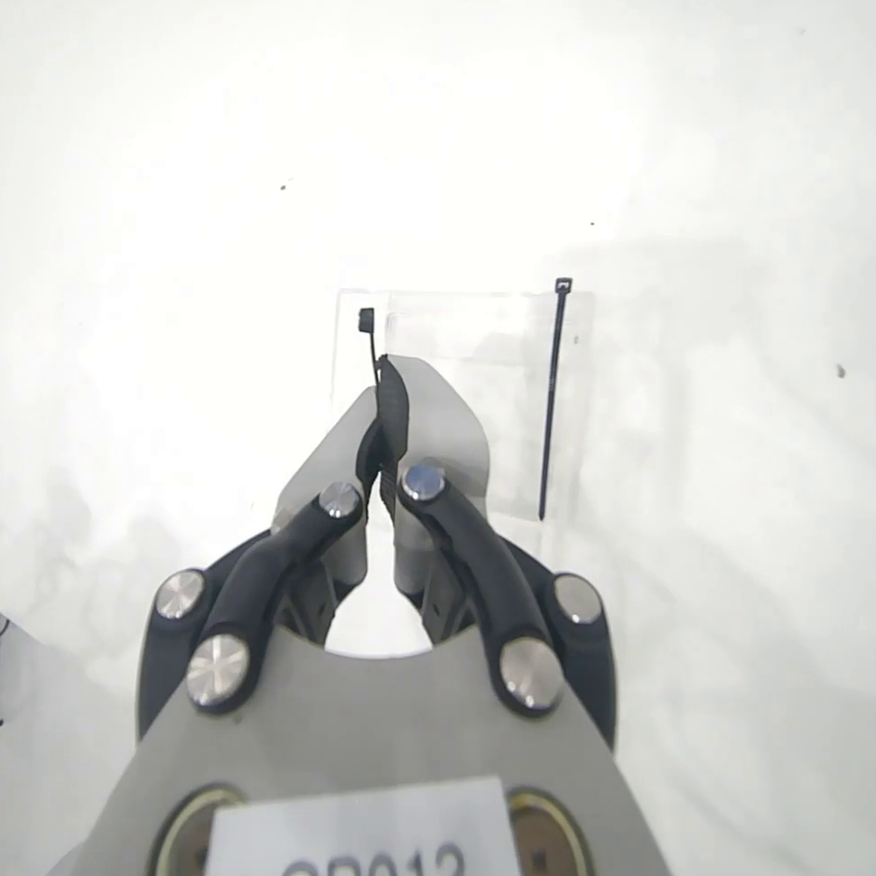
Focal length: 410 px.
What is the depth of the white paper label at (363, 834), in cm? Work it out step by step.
Physical span: about 3.5 cm
Endpoints: (211, 834), (511, 834)
Span in pixels = 511 - 211 = 300 px
Depth = focal length * physical span / span in pixels = 410 * 3.5 / 300 = 4.8 cm
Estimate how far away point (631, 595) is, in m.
0.157
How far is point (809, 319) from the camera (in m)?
0.134
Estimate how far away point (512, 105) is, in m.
0.168
